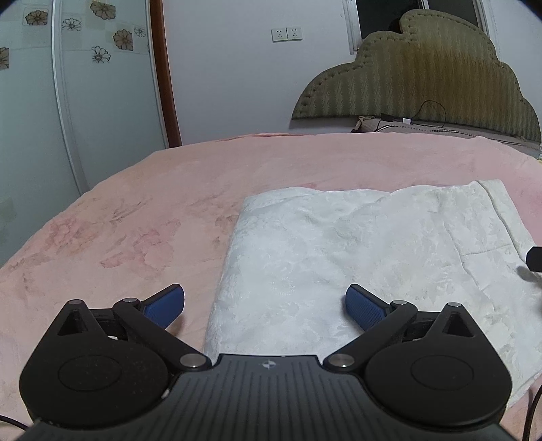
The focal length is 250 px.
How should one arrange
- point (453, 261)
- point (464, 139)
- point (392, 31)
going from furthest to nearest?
point (392, 31) > point (464, 139) > point (453, 261)

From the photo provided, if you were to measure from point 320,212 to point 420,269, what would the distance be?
10.3 centimetres

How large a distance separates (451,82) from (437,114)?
25.2 centimetres

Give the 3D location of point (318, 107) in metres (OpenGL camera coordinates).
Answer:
(0.288, 0.684, -1.315)

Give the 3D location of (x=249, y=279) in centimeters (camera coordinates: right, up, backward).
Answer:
(-1.3, -3.5, -17.0)

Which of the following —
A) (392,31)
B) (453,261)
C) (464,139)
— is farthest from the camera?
(392,31)

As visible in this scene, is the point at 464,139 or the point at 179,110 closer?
the point at 464,139

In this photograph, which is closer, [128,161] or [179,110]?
[128,161]

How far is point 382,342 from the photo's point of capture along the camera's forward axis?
0.222ft

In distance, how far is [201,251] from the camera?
9.55 inches

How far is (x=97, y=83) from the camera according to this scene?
0.791 m

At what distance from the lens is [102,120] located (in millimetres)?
867

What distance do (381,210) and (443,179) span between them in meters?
0.238

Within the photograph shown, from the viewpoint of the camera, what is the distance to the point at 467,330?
0.063 meters

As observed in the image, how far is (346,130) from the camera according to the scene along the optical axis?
4.522ft

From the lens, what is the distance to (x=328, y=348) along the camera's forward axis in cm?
12.3

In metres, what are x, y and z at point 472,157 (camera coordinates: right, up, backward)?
(0.503, 0.172, -0.454)

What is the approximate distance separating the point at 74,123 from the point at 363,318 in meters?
1.084

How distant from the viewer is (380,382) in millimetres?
50

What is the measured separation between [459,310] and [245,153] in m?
0.532

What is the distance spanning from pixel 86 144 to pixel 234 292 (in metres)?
1.023

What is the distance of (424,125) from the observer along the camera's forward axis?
1162 mm

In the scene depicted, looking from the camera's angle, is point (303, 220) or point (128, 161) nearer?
point (303, 220)
